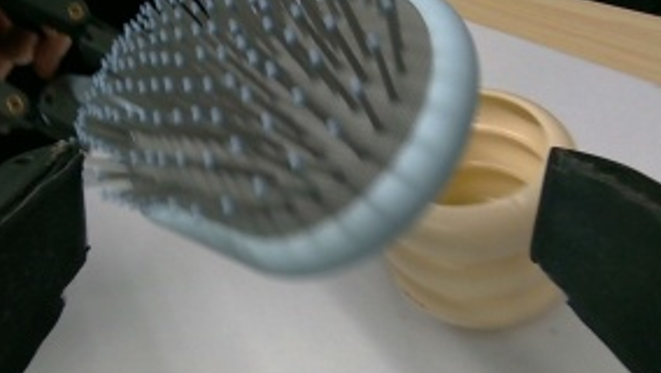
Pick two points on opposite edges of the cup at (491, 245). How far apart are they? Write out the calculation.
Real span ≈ 11.6 cm
Opposite edges: (447, 321), (562, 126)
Span in pixels = √((562 - 447)² + (321 - 126)²) = 226 px
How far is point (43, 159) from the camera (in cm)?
8.3
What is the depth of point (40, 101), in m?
0.187
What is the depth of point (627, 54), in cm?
40.5
